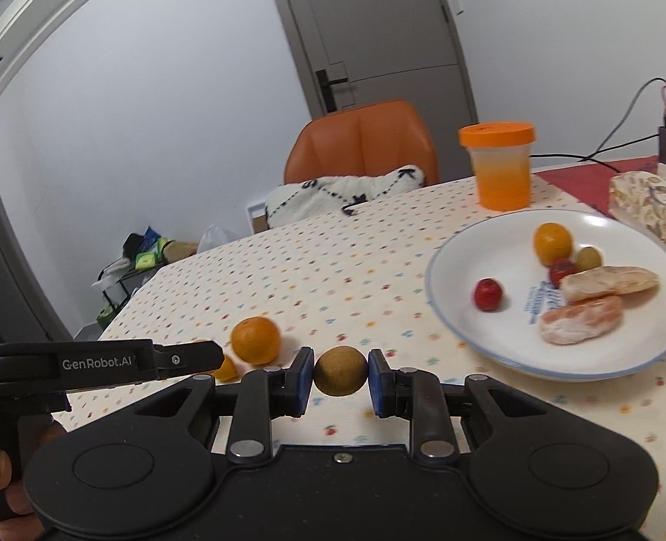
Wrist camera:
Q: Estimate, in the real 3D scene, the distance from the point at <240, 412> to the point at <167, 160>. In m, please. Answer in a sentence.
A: The Euclidean distance from the point at <240, 412> to the point at <167, 160> measures 1.942 m.
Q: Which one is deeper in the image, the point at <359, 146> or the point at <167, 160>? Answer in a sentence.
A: Measured from the camera, the farther of the point at <167, 160> and the point at <359, 146> is the point at <167, 160>.
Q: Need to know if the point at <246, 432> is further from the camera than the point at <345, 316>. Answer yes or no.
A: no
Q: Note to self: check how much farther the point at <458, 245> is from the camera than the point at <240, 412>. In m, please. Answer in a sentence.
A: The point at <458, 245> sits deeper in the scene than the point at <240, 412>, by 0.194 m.
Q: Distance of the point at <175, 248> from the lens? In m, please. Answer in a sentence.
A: The distance from the camera to the point at <175, 248> is 1.684 m.
